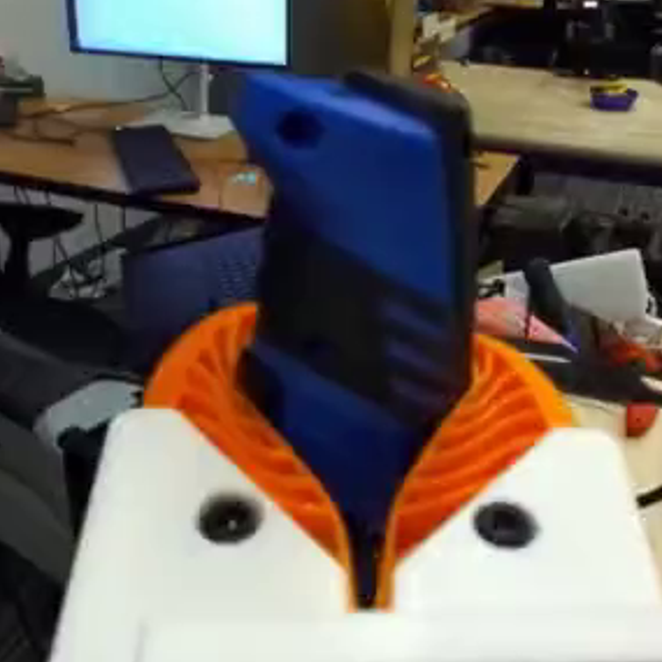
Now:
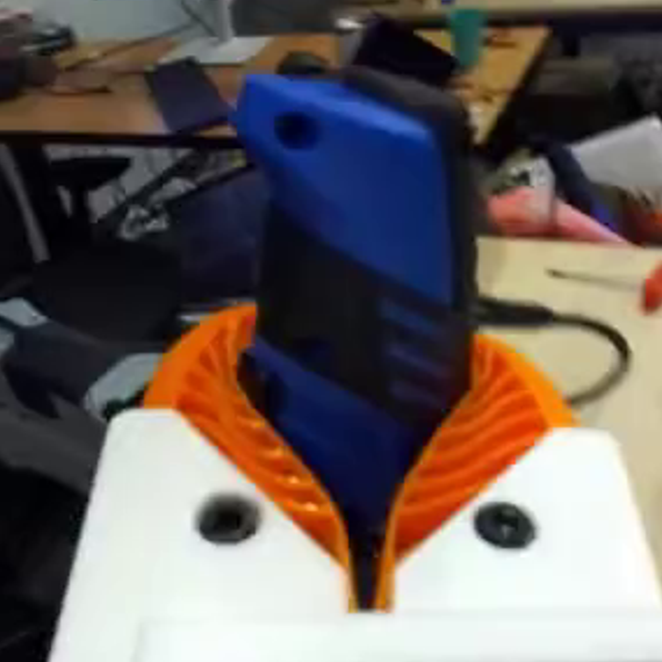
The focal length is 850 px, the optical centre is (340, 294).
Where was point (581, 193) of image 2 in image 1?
[555, 310]
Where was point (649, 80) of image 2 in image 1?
[599, 227]
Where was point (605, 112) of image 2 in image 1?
[555, 251]
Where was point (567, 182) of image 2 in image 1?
[543, 295]
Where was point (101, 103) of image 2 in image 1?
[61, 153]
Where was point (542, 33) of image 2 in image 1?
[514, 160]
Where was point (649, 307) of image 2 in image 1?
[631, 433]
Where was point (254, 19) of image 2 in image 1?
[230, 102]
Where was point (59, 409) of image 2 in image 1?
out of view
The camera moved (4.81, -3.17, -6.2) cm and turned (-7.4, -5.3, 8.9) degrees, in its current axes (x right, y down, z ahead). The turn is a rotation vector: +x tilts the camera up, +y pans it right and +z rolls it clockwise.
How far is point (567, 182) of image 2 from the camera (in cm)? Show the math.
Match in image 1: (543, 295)
Lens distortion: small
With the camera's turn undone = (543, 295) rotated by (7.4, 5.3, -8.9) degrees = (620, 144)
Shift in x = 620 - 567 = 53 px
Pixels from centre = 620 - 340 = 280 px
Depth = (focal length × move right - pixels from centre × move ahead) / shift = (850 × 4.81 - 280 × (-6.2)) / 53 = (4088.5 - (-1736)) / 53 = 5824.5 / 53 = 109.9 cm
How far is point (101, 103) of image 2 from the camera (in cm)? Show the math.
Match in image 1: (61, 153)
Lens distortion: small
With the camera's turn undone = (61, 153) rotated by (7.4, 5.3, -8.9) degrees = (113, 82)
Shift in y = 82 - 103 = -21 px
Pixels from centre = 82 - 294 = -212 px
Depth = (focal length × move down - pixels from centre × move ahead) / shift = (850 × (-3.17) - (-212) × (-6.2)) / (-21) = (-2694.5 - 1314.4) / (-21) = -4008.9 / (-21) = 190.9 cm
